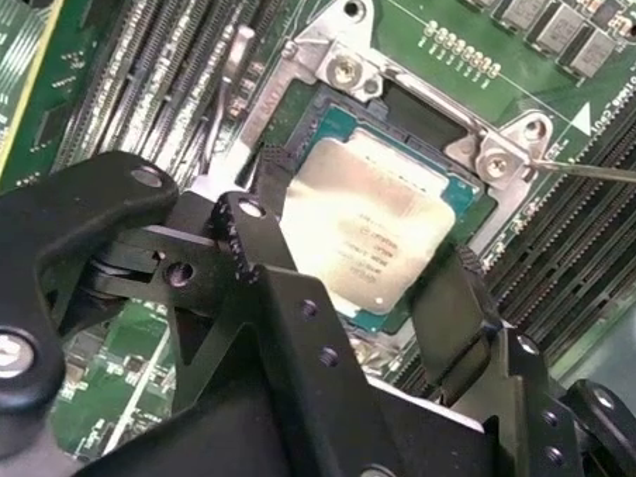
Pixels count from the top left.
(1) How much extra distance from the camera does the open socket at column 495, row 204 have compared with the surface at column 134, row 286? Use cm.
Solution: Just about 5 cm.
(2) Find the depth of the surface at column 473, row 422. Use cm.
Solution: Its depth is about 10 cm.
(3) Guess how far the cpu at column 370, row 234 is from the lens. Use cm.
Solution: Its depth is about 15 cm.
(4) Can you see whether the surface at column 303, row 421 or the surface at column 549, row 217 is farther from the camera?
Solution: The surface at column 549, row 217 is the more distant one.
